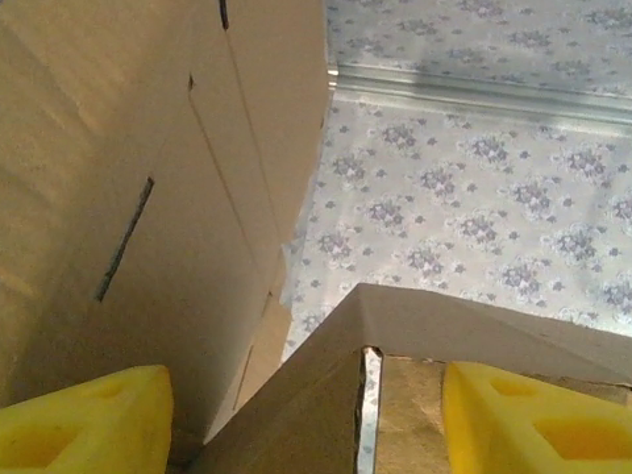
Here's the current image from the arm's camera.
Query: Sideways move to line up with the box at (87,216), please. (Unit: meters)
Result: left by 0.078
Query: The box at (87,216) — how far ahead of the fingertips along the approach axis? (Unit: meters) Just the number.
Result: 0.095
